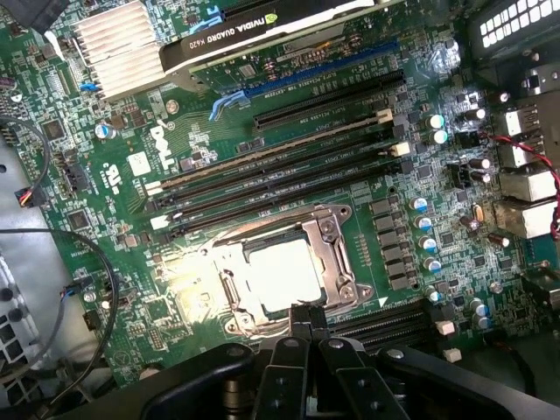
Is the cpu at (282, 276) nearer the camera than the point at (502, 402) is?
1) No
2) Yes
1) No
Which object has the greater depth, the point at (31, 394) or the point at (439, 157)?
1) the point at (31, 394)
2) the point at (439, 157)
1) the point at (31, 394)
Distance of the point at (497, 120) from the lens?
1) 27.8 centimeters
2) 19.8 centimeters
2) 19.8 centimeters
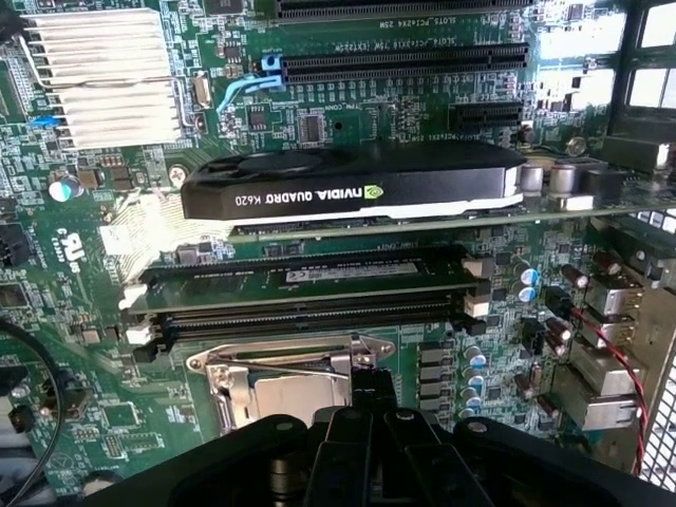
Is the finned heatsink at (100, 74) nearer the camera than the black graphics card at (349, 185) is?
1) Yes
2) No
2) No
Which object has the greater depth, the point at (538, 374) or the point at (363, 432)?
1) the point at (363, 432)
2) the point at (538, 374)
2) the point at (538, 374)
Distance of the point at (512, 186) from the lens?
1) 10.7 centimeters
2) 18.8 centimeters
1) 10.7 centimeters
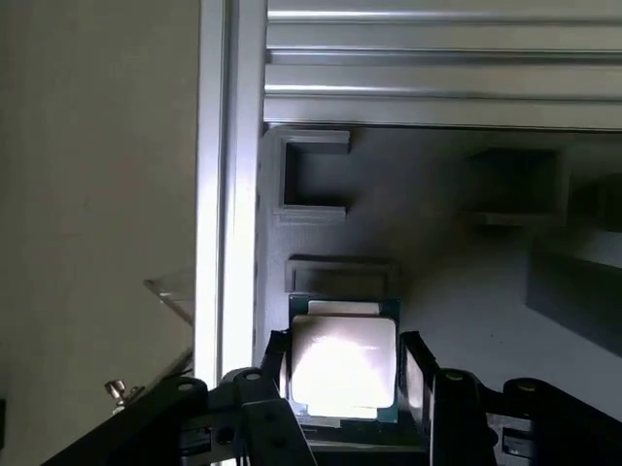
Is the grey fixture at (437, 243) nearer the camera than the cpu at (341, 370) is?
1) Yes
2) No
2) No
Which object has the greater depth, the point at (475, 190) or the point at (145, 219)?
1) the point at (475, 190)
2) the point at (145, 219)
2) the point at (145, 219)
Distance of the point at (340, 93) from the lens?
1) 5.7 centimeters
2) 38.1 centimeters
3) 10.7 centimeters
4) 20.2 centimeters
4) 20.2 centimeters
